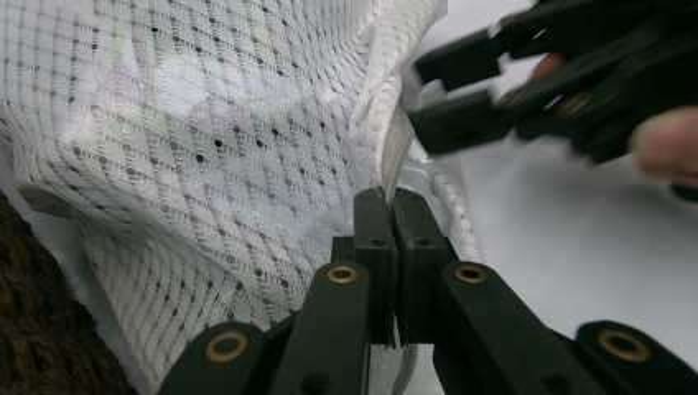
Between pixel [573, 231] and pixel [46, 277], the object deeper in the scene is pixel [573, 231].
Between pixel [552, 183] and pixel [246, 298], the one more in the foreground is pixel [246, 298].
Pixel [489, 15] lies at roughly 29.3 cm from the camera.
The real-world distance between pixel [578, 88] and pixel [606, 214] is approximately 9.0 cm.
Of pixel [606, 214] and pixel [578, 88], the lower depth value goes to pixel [578, 88].
